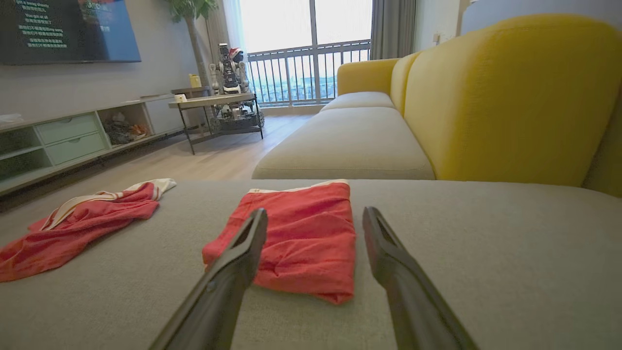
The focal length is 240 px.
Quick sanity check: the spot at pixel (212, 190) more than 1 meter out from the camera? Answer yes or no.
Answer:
no
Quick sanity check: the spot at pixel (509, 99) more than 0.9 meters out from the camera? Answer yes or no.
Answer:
no
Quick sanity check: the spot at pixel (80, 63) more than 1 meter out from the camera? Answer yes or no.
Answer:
yes
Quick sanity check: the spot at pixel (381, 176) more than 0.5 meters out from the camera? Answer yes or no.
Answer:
yes
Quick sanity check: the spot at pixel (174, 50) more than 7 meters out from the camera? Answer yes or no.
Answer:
no
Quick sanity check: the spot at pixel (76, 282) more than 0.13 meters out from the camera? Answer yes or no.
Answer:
yes
